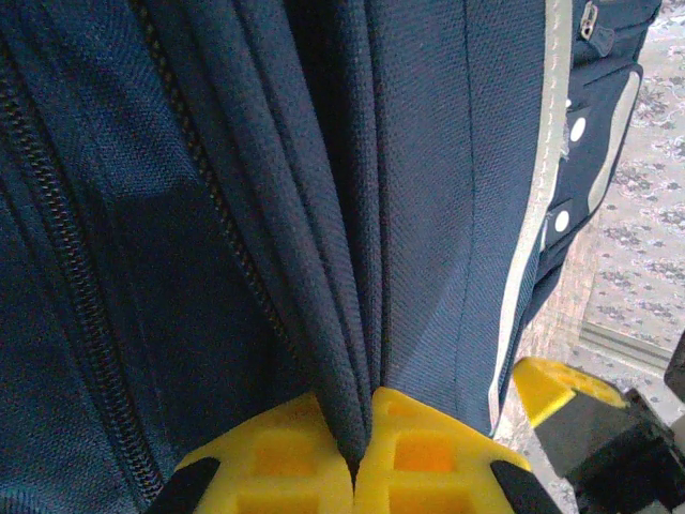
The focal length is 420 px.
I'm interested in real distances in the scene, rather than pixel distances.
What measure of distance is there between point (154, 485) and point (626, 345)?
0.939 meters

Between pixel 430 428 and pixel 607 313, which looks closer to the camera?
pixel 430 428

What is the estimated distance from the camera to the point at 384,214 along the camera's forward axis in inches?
3.07

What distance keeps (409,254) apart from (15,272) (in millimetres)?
71

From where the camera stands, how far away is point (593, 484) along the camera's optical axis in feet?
0.825

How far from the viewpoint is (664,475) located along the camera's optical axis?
232 mm

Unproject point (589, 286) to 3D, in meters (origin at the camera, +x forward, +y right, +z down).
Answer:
(0.717, 0.416, 0.050)

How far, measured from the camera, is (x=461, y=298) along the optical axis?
0.108 m

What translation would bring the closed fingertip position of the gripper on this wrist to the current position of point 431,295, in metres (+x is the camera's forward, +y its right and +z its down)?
(0.003, 0.018, -0.026)

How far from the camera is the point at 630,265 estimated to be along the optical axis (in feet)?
2.179

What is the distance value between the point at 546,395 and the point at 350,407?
238mm

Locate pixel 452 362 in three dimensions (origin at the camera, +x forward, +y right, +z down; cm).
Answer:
(11.4, 2.8, 2.8)

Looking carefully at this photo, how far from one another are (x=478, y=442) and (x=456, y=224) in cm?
4.9

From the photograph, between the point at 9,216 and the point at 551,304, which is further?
the point at 551,304

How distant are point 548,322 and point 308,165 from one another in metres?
0.601

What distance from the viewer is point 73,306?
0.078 metres

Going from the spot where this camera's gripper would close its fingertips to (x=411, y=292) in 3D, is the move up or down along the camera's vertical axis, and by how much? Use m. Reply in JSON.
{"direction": "up", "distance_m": 0.028}

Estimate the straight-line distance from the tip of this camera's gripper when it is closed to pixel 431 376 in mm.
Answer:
26

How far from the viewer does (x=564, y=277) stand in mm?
571

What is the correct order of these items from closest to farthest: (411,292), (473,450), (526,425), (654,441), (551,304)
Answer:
(473,450) < (411,292) < (654,441) < (551,304) < (526,425)

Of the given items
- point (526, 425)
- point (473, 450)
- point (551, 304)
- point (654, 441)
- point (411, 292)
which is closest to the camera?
point (473, 450)

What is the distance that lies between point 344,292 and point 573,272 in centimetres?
62.0

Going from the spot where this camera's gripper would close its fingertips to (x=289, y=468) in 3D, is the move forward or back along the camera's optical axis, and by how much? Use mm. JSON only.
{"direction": "back", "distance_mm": 30}

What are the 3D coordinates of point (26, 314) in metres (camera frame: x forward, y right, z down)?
(0.074, -0.057, 0.010)

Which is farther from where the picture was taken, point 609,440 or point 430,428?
point 609,440

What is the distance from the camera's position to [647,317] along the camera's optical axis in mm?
741

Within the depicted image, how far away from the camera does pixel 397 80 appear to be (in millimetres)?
70
